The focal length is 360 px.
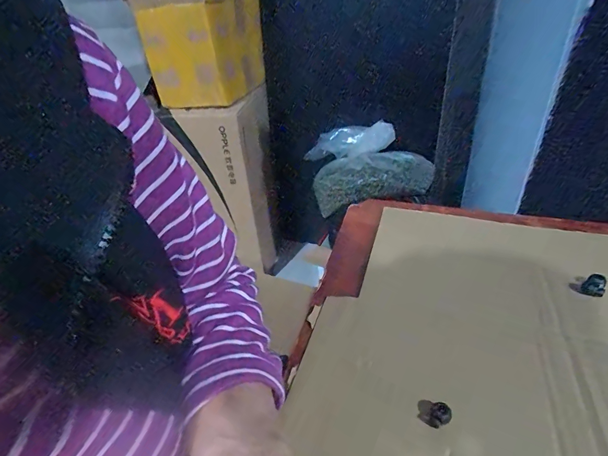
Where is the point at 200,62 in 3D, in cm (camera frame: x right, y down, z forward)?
(-25.3, -40.5, 89.2)

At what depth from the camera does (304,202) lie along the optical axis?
3.267 ft

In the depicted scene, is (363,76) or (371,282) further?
(363,76)

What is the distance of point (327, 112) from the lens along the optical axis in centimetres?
92.1

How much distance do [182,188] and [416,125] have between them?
2.426ft

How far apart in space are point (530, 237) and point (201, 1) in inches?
30.80

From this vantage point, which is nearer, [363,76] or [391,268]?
[391,268]

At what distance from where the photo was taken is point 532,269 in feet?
1.347

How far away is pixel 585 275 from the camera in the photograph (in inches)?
15.55

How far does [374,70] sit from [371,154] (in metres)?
0.276

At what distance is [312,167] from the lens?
982 mm

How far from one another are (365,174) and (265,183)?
12.54 inches

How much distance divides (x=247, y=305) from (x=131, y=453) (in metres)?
0.120

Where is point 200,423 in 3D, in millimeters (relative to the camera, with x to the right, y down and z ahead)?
(-59, 111, 207)

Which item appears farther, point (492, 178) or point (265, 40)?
point (265, 40)

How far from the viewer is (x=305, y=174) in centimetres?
96.3

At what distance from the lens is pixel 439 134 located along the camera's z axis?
830mm

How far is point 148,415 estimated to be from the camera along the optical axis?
197 millimetres

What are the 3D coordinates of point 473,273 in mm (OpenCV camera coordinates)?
(195, 53, 418)

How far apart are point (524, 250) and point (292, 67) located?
2.247 ft

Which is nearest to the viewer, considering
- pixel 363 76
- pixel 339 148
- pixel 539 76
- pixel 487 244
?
pixel 539 76

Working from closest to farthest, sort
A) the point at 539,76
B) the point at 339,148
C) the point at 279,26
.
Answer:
the point at 539,76 → the point at 279,26 → the point at 339,148

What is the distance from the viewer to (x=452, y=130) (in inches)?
31.56
